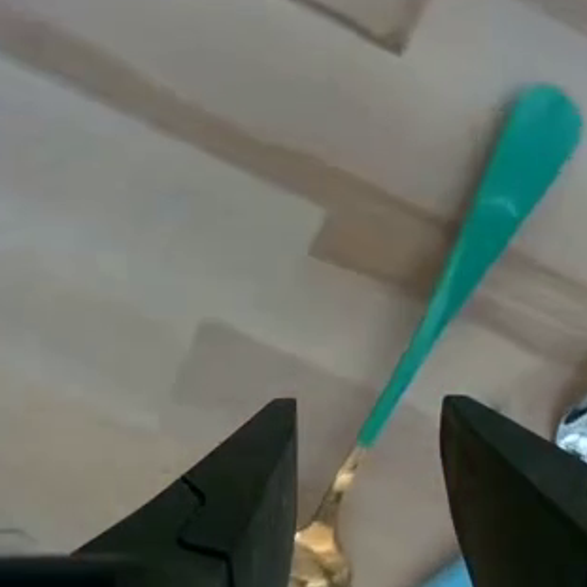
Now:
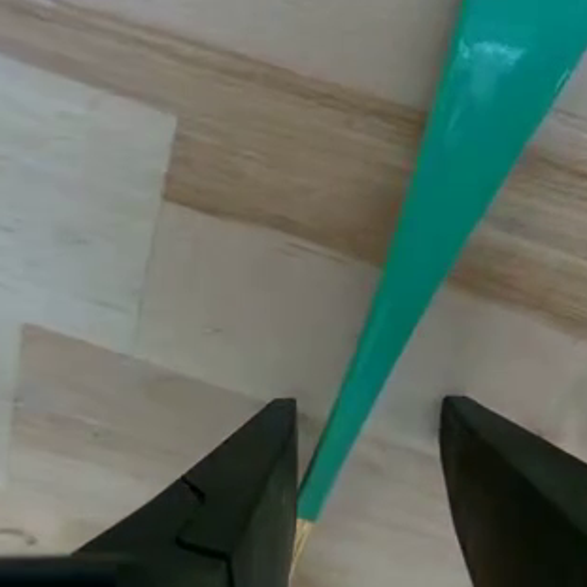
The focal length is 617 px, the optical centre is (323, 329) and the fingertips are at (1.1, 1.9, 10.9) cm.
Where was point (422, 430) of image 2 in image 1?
[431, 402]
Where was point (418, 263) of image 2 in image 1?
[443, 299]
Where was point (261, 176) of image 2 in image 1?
[364, 246]
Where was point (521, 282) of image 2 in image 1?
[496, 317]
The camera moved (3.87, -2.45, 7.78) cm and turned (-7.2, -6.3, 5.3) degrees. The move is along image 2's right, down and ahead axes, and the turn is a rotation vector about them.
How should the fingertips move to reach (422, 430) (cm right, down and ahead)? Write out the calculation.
In image 1: (431, 402)
Lens distortion: small
Without the rotation = (431, 402) rotated by (7.2, 6.3, -5.3) degrees = (505, 311)
Parallax in y = 311 - 430 = -119 px
Pixels from centre = 311 - 329 = -18 px
Depth = (focal length * move down - pixels from centre * move ahead) / parallax = (617 * (-2.45) - (-18) * 7.78) / (-119) = (-1511.65 - (-140.04)) / (-119) = -1371.61 / (-119) = 11.5 cm
Right of the camera = (x - centre x) * depth / focal length = (422 - 323) * 11.5 / 617 = 1.8 cm
Down from the camera = (y - centre y) * depth / focal length = (430 - 329) * 11.5 / 617 = 1.9 cm
Offset = (right, down, depth) - fingertips = (1.8, 1.9, 11.5) - (1.1, 1.9, 10.9) = (0.7, 0.0, 0.6) cm
Between the fingers? maybe
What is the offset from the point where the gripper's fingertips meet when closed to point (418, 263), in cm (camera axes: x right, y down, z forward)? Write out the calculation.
In image 1: (443, 299)
Lens distortion: small
Without the rotation = (443, 299) rotated by (7.2, 6.3, -5.3) degrees = (511, 204)
Parallax in x = 511 - 418 = 93 px
Pixels from centre = 511 - 323 = 188 px
Depth = (focal length * move right - pixels from centre * move ahead) / parallax = (617 * 3.87 - 188 * 7.78) / 93 = (2387.79 - 1462.64) / 93 = 925.15 / 93 = 9.9 cm
Right of the camera = (x - centre x) * depth / focal length = (418 - 323) * 9.9 / 617 = 1.5 cm
Down from the camera = (y - centre y) * depth / focal length = (263 - 329) * 9.9 / 617 = -1.1 cm
Offset = (right, down, depth) - fingertips = (1.5, -1.1, 9.9) - (1.1, 1.9, 10.9) = (0.4, -3.0, -1.0) cm
Between the fingers? no
